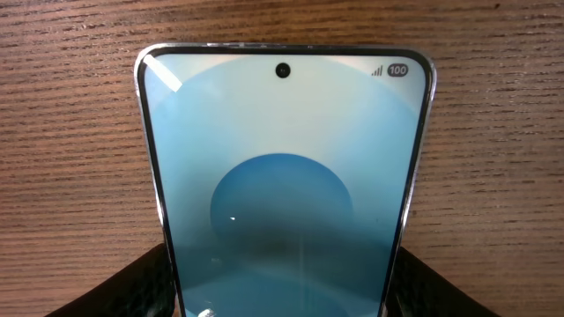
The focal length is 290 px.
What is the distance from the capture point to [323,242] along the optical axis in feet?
0.297

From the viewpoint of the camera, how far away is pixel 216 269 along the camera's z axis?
0.312ft

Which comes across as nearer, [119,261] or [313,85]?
[313,85]

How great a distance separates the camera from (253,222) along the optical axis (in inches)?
3.47

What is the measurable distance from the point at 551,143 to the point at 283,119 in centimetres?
8.1

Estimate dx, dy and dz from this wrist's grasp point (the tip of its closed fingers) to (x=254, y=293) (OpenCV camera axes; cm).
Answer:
(-0.9, 1.3, 0.3)

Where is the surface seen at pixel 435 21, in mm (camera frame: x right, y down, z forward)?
(39, -35, 72)

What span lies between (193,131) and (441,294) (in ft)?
0.241

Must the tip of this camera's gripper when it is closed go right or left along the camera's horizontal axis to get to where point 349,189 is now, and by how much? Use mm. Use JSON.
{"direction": "right", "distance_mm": 21}

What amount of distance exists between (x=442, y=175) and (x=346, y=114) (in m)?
0.040

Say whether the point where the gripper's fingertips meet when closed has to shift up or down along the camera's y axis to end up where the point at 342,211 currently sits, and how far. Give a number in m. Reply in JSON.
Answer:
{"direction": "up", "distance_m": 0.018}

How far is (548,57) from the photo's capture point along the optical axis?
0.076 metres

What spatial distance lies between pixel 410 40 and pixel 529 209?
0.071 meters

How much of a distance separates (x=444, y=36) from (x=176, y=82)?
0.230 ft

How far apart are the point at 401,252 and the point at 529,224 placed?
0.159 feet

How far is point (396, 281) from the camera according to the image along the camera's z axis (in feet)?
0.292

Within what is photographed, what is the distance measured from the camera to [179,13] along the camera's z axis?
71 millimetres

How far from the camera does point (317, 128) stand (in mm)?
77

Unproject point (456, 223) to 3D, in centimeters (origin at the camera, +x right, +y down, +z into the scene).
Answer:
(5.9, 2.2, 9.6)

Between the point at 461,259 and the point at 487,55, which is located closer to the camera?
the point at 487,55

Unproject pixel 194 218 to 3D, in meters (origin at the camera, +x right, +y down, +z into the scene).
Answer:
(-0.027, 0.018, 0.088)

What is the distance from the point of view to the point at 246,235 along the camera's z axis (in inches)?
3.54

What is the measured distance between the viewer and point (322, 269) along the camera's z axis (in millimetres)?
94

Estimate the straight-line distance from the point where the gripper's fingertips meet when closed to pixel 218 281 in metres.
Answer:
0.022

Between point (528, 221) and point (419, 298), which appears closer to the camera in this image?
point (419, 298)
